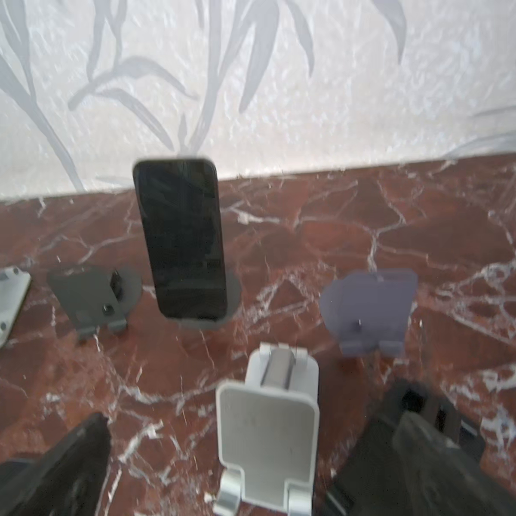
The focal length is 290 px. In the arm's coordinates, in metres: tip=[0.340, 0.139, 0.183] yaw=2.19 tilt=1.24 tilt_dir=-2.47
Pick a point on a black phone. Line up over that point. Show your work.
Black phone: pixel (175, 185)
Going straight down, the gripper lands at: (279, 498)
Offset right in the picture ≈ -0.062 m
Offset up in the picture ≈ 0.179 m
Picture right, in the arm's axes = (cos(yaw), sin(yaw)) = (cos(2.19), sin(2.19)) = (-0.580, 0.814)
Picture up, in the arm's axes = (-sin(yaw), cos(yaw)) = (-0.814, -0.580)
Move = offset right · picture right + offset up · picture up = -0.062 · (-0.580, 0.814) + 0.179 · (-0.814, -0.580) = (-0.110, -0.154) m
Goal = tip + move = (0.340, 0.139) + (-0.110, -0.154) = (0.230, -0.015) m
Distance to move = √((-0.110)² + (-0.154)²) = 0.189 m
Lined up before the move (within 0.02 m)? 0.189 ≥ 0.02, so no
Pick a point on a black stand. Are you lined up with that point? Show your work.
Black stand: pixel (98, 296)
Going straight down, the gripper lands at: (279, 498)
Offset right in the picture ≈ -0.183 m
Offset up in the picture ≈ 0.167 m
Picture right, in the arm's axes = (cos(yaw), sin(yaw)) = (cos(2.19), sin(2.19)) = (-0.580, 0.814)
Picture up, in the arm's axes = (-sin(yaw), cos(yaw)) = (-0.814, -0.580)
Move = offset right · picture right + offset up · picture up = -0.183 · (-0.580, 0.814) + 0.167 · (-0.814, -0.580) = (-0.030, -0.246) m
Goal = tip + move = (0.340, 0.139) + (-0.030, -0.246) = (0.310, -0.107) m
Distance to move = √((-0.030)² + (-0.246)²) = 0.248 m
Lined up (within 0.02 m)? 0.248 ≥ 0.02, so no
